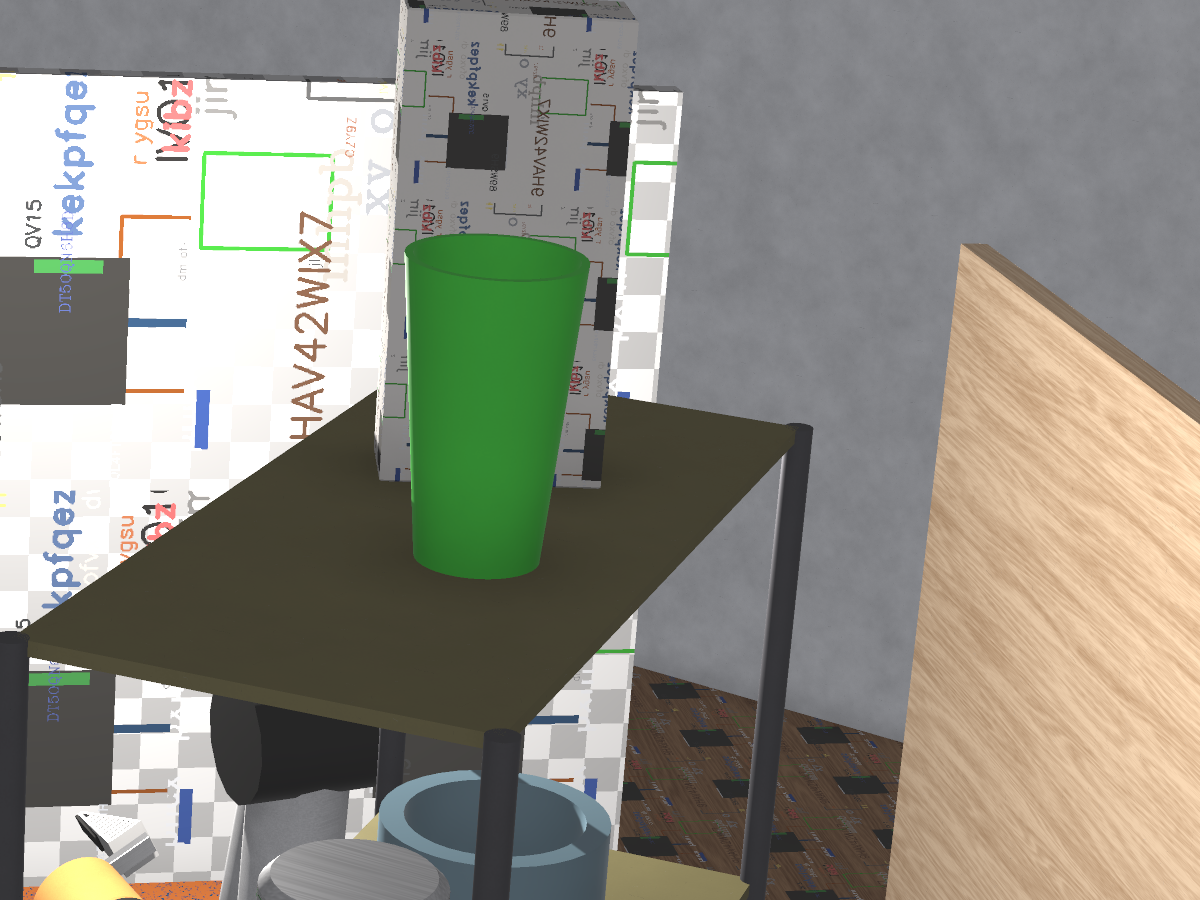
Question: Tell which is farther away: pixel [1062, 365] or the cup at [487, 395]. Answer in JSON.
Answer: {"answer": "pixel [1062, 365]"}

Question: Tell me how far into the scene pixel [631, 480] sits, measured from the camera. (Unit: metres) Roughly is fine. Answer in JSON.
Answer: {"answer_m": 1.3}

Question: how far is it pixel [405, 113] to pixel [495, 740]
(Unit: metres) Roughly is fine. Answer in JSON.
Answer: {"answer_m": 0.3}

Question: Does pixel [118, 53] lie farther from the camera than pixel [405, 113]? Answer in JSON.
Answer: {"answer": true}

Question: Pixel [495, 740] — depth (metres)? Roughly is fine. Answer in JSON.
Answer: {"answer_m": 1.0}

